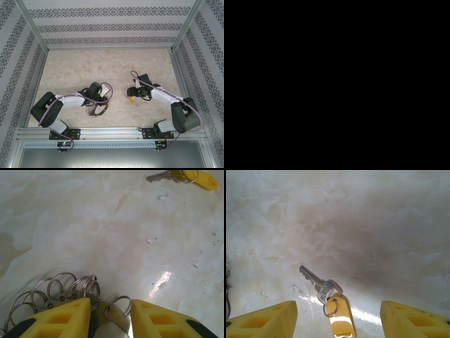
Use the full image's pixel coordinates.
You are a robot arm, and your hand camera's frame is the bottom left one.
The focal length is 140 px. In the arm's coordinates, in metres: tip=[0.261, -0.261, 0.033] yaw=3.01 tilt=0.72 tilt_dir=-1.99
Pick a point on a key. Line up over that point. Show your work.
Key: pixel (182, 176)
Where the gripper would land: (105, 302)
Offset right in the image: about 0.086 m
Offset up in the image: about 0.134 m
Image right, in the arm's axes = (cos(yaw), sin(yaw)) = (cos(3.01), sin(3.01)) = (-0.991, 0.131)
Image up, in the arm's axes = (-sin(yaw), cos(yaw)) = (-0.131, -0.991)
Move = offset right * image right + offset up * image up = 0.086 * (-0.991, 0.131) + 0.134 * (-0.131, -0.991) = (-0.103, -0.122) m
Goal = tip + move = (0.261, -0.261) + (-0.103, -0.122) = (0.158, -0.383) m
Length of the move = sqrt((-0.103)^2 + (-0.122)^2) = 0.160 m
Lined up before moving (within 0.02 m)? 0.160 >= 0.02, so no
